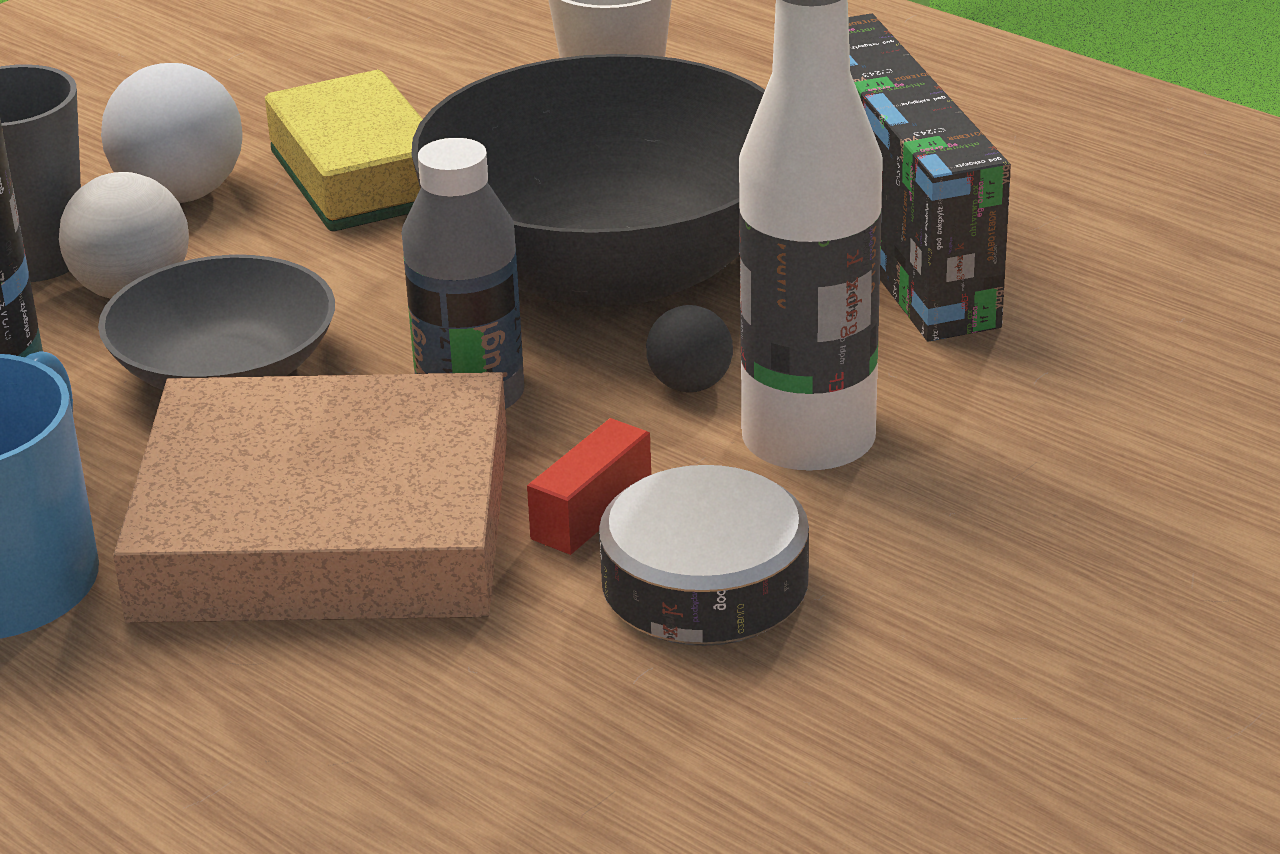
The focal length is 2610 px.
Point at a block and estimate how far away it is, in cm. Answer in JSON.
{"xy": [586, 484], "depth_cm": 109.2}
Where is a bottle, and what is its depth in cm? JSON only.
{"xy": [462, 269], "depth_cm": 114.6}
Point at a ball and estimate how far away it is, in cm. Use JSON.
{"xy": [121, 231], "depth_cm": 124.5}
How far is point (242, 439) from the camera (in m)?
1.12
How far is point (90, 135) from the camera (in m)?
1.44
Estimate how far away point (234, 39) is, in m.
1.53
